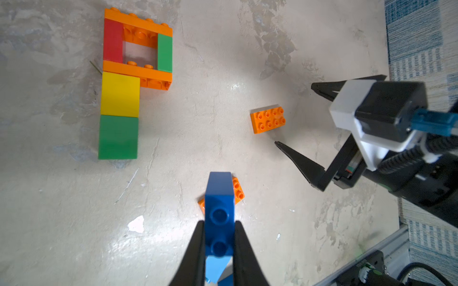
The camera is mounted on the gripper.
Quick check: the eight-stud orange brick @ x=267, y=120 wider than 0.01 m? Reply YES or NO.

YES

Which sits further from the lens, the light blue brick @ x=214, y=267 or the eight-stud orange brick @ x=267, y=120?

the eight-stud orange brick

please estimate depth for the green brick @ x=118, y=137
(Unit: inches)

~5.9 in

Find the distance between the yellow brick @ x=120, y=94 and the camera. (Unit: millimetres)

~154 mm

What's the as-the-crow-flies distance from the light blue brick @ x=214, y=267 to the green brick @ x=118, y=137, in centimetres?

~18.3 cm

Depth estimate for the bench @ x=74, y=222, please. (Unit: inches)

~6.2 in

